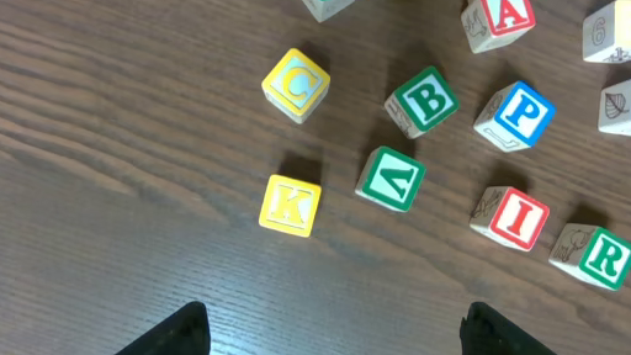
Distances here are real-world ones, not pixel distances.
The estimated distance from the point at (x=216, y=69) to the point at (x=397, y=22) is 12.3 cm.
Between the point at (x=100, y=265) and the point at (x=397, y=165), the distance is 19.3 cm.
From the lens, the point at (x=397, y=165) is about 23.1 cm away.
